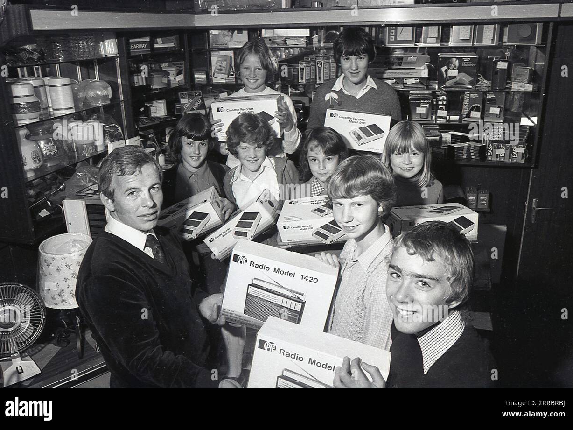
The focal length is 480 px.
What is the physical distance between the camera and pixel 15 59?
277 cm

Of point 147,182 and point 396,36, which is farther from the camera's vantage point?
point 396,36

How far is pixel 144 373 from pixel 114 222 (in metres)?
0.54

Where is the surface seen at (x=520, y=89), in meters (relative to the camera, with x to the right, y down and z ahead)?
(1.94, -1.04, 3.98)

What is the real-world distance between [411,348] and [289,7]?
3387mm

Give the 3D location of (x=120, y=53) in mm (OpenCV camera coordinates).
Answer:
(-1281, -1239, 3686)

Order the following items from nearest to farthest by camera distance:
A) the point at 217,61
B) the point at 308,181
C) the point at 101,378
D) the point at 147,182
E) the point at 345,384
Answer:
1. the point at 345,384
2. the point at 147,182
3. the point at 101,378
4. the point at 308,181
5. the point at 217,61

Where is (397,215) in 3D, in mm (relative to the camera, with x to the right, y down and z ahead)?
(566, 0, 2451)

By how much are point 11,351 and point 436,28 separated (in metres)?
3.85

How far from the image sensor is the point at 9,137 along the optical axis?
2.65m

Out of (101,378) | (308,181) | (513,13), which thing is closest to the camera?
(101,378)

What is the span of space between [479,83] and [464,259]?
322 centimetres

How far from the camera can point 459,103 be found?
427cm

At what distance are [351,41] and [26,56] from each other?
6.72 feet

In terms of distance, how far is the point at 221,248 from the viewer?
2.46 meters

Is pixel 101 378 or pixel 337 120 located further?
pixel 337 120

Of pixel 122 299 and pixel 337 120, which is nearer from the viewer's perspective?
pixel 122 299

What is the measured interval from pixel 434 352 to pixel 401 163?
5.26 ft

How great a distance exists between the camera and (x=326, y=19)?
152 inches

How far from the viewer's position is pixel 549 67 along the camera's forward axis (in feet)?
12.2

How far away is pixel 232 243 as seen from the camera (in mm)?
2443

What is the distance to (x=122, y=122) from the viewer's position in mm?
3797

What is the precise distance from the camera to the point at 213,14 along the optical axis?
4.17m
